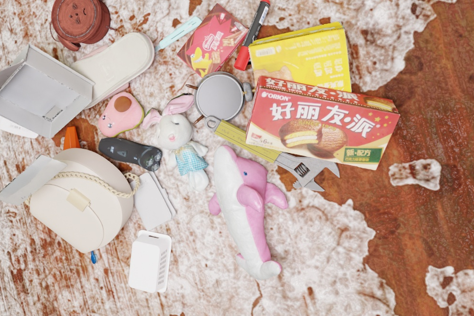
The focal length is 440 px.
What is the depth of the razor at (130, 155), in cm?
94.4
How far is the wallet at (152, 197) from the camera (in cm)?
95.6
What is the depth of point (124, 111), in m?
0.933
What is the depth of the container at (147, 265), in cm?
95.1
